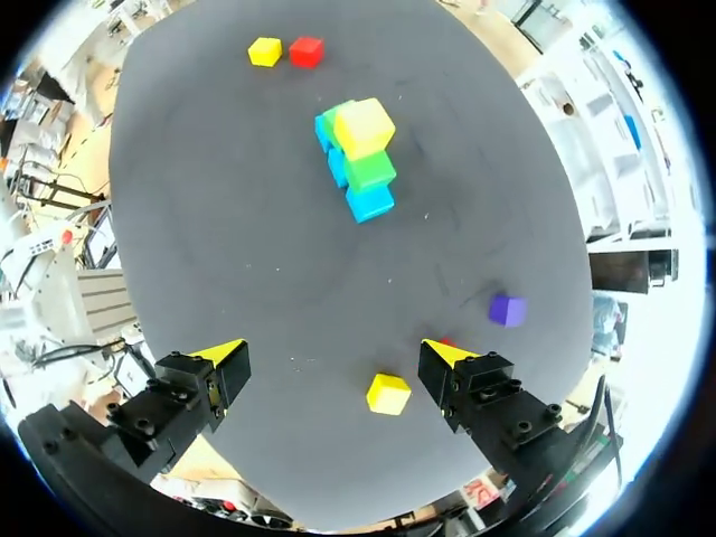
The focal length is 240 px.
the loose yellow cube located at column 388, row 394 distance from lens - 0.19 metres
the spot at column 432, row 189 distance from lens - 0.23 metres
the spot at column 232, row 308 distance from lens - 0.21 metres
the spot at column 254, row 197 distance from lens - 0.21 metres
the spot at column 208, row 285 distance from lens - 0.21 metres
